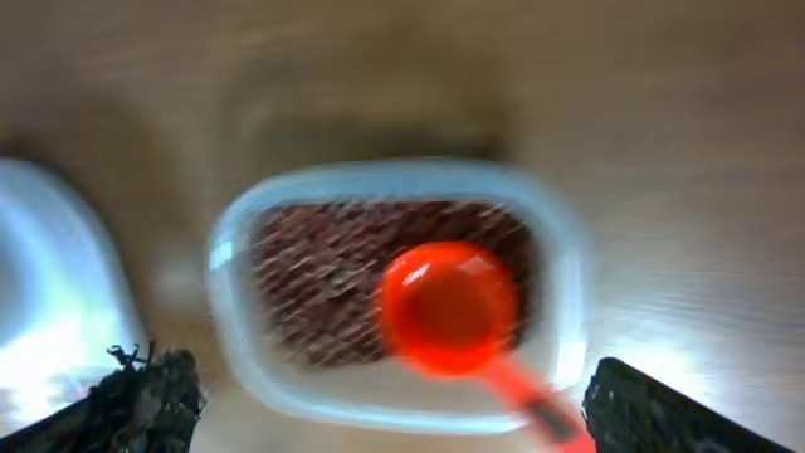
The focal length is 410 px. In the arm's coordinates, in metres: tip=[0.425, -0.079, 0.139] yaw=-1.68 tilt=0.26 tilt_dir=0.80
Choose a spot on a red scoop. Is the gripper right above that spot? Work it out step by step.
Red scoop: at (449, 308)
Where the gripper would land: (444, 247)
Offset right in the picture ≈ 0.004 m
Offset up in the picture ≈ -0.031 m
Picture right, in the arm's axes = (cos(yaw), sin(yaw)) = (cos(-1.68), sin(-1.68)) = (-0.109, -0.994)
Picture up, in the arm's axes = (-sin(yaw), cos(yaw)) = (0.994, -0.109)
Move = offset right × picture right + offset up × picture up = 0.004 × (-0.109, -0.994) + (-0.031) × (0.994, -0.109) = (-0.031, -0.001) m
New position = tip + move = (0.425, -0.079) + (-0.031, -0.001) = (0.394, -0.080) m
Distance to move = √((-0.031)² + (-0.001)²) = 0.031 m
Lined up (within 0.02 m)? 0.031 ≥ 0.02, so no
